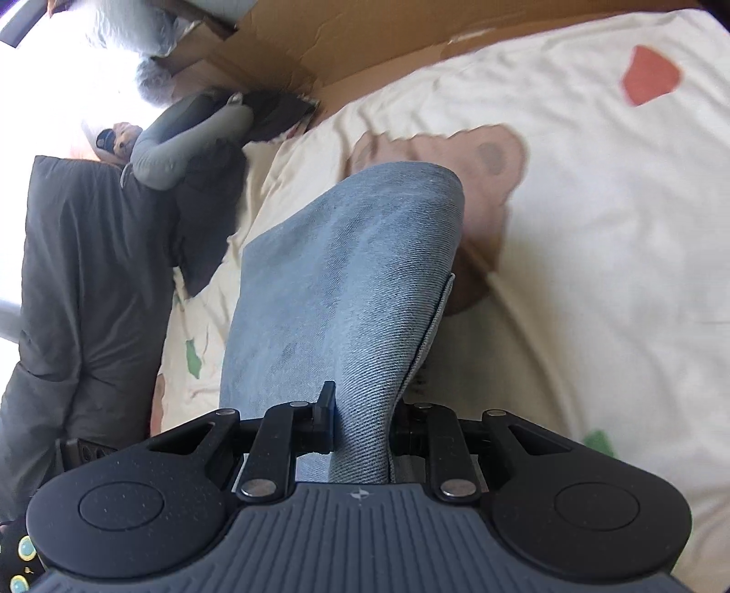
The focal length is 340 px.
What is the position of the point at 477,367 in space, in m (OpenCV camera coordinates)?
(0.069, 0.036, 0.201)

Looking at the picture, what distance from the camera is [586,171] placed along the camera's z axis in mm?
180

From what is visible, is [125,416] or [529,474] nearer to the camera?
[529,474]

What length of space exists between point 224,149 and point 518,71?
45.0 centimetres

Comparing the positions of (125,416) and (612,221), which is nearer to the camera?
(612,221)

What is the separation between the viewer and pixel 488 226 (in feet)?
0.732

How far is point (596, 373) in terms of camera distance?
0.490 ft

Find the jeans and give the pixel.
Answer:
[347,256]

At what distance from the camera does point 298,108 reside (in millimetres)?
548

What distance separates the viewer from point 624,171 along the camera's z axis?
0.160 meters

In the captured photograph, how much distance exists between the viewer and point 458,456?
0.234ft

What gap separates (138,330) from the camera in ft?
2.085

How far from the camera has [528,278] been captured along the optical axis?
0.194 m

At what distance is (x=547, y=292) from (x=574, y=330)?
0.097ft

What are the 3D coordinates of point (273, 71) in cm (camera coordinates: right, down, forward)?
(-18.7, -48.3, 55.1)

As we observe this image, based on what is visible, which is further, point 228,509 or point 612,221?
point 612,221

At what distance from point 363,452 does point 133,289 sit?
732mm

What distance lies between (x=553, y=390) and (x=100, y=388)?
2.749 ft
